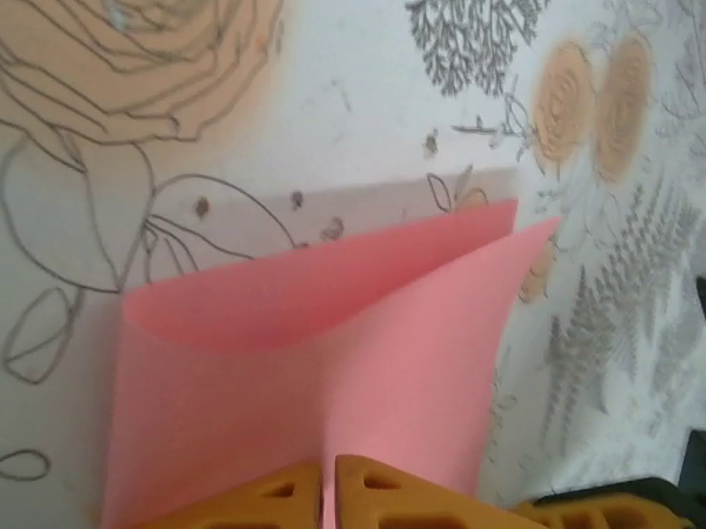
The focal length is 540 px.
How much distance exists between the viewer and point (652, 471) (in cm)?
35.3

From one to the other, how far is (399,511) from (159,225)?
48 millimetres

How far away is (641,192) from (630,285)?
1.45 inches

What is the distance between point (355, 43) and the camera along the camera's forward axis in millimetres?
77

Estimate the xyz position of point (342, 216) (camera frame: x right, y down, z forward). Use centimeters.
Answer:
(-0.2, -0.7, 8.3)

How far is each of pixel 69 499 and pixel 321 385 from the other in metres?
0.040

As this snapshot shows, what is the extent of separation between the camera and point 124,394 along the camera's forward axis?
6.2cm

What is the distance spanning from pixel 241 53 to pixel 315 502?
5.9 centimetres

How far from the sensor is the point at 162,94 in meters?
0.058

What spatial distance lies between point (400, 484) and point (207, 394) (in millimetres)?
31

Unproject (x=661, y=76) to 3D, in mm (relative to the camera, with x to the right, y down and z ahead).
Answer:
(96, -59, 177)

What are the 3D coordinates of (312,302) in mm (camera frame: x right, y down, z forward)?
(-6, 6, 82)

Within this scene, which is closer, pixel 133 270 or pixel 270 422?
pixel 133 270

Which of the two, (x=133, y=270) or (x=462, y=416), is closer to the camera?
(x=133, y=270)

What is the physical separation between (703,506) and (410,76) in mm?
140

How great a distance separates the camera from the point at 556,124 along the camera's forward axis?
13.1 centimetres

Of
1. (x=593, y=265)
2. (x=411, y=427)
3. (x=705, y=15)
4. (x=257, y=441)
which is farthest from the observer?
(x=705, y=15)

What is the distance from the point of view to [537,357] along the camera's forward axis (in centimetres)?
15.6

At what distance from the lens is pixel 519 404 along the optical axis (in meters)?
0.155

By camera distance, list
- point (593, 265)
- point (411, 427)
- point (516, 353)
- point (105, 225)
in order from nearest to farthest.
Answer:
point (105, 225) → point (411, 427) → point (516, 353) → point (593, 265)

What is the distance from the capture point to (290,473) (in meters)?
0.082

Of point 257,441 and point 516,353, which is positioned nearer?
point 257,441

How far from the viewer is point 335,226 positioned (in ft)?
0.271
